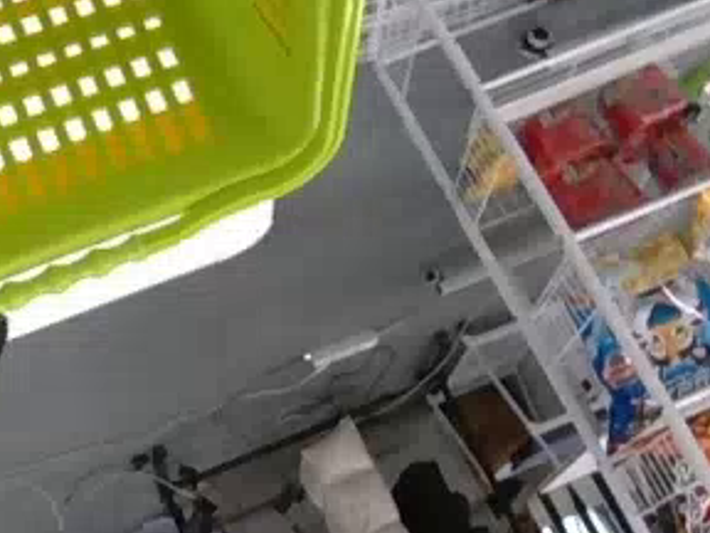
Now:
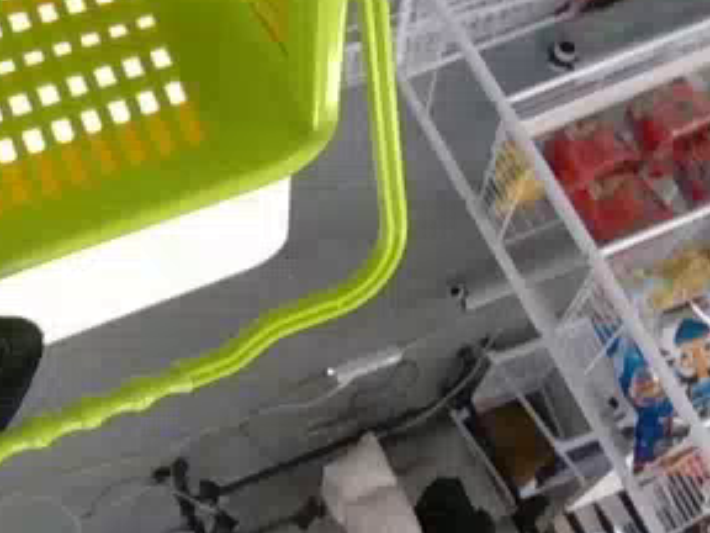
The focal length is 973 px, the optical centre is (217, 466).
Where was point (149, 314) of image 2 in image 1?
[127, 300]
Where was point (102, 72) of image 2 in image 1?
[111, 72]
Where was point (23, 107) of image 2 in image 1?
[37, 107]
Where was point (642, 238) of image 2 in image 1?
[616, 222]
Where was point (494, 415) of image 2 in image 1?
[469, 399]
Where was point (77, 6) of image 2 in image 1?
[86, 8]
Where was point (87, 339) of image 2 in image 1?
[66, 325]
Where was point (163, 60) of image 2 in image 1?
[170, 59]
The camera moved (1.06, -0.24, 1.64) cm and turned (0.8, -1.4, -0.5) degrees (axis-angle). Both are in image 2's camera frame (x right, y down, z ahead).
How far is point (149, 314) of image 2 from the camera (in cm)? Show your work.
In image 1: (127, 300)
Lens distortion: small
With the camera's turn undone = (127, 300) rotated by (-0.8, 1.4, 0.5) degrees = (152, 314)
Parallax in x = 152 − 149 = 3 px, too small to triangulate
Depth ≈ 244.0 cm
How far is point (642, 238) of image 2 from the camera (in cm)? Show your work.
In image 1: (616, 222)
Lens distortion: small
With the camera's turn undone = (616, 222) rotated by (-0.8, 1.4, 0.5) degrees = (645, 238)
Parallax in x = 645 − 642 = 3 px, too small to triangulate
Depth ≈ 132.6 cm
